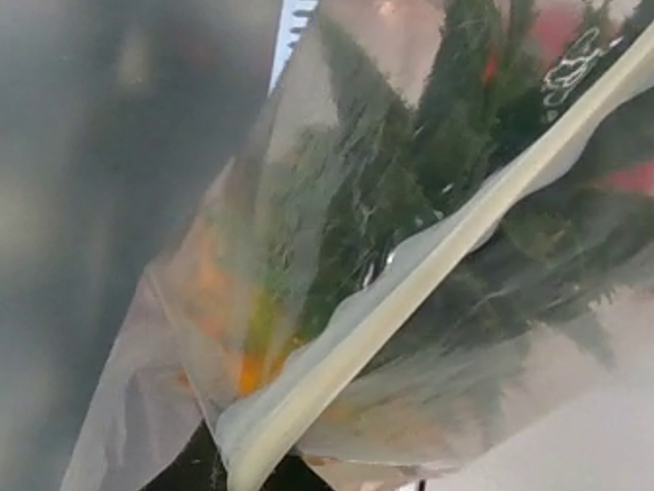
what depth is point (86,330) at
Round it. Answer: Close to 50 centimetres.
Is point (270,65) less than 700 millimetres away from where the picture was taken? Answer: yes
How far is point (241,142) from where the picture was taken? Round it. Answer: Its depth is about 49 centimetres.
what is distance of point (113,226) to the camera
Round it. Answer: It's about 50 centimetres away.
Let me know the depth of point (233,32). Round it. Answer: About 50 centimetres from the camera.
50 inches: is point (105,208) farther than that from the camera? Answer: no
